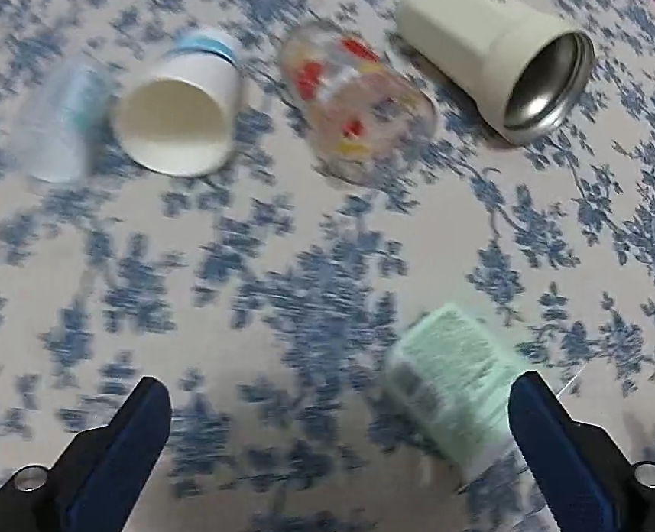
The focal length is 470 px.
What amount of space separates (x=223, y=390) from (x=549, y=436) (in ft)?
0.511

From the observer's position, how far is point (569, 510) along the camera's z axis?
77mm

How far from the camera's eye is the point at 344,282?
0.242 meters

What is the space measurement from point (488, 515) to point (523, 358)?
82 mm

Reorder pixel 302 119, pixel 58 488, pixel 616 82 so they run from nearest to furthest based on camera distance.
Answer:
pixel 58 488 → pixel 302 119 → pixel 616 82

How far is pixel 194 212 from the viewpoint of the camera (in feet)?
0.857

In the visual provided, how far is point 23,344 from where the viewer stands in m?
0.215

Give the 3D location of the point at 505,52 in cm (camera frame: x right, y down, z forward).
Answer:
(10.4, -12.5, 24.1)

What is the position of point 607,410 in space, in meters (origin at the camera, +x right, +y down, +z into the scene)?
(0.147, 0.078, 0.207)

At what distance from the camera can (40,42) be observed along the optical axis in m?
0.358

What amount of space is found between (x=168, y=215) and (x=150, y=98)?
0.068 metres

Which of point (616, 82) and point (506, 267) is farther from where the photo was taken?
point (616, 82)

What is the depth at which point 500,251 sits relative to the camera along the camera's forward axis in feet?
0.835

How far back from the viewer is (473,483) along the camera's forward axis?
0.192 metres

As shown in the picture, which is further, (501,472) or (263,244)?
(263,244)

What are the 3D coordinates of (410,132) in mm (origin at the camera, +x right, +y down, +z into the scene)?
(55, -88, 298)

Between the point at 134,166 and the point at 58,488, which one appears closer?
the point at 58,488

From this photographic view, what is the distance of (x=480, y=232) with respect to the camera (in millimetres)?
261

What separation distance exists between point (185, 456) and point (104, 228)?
0.140 metres

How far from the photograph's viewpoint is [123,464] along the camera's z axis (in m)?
0.087

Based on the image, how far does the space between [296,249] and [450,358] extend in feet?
0.360

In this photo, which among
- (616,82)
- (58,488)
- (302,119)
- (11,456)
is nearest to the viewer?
(58,488)

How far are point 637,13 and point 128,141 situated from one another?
2.006 ft
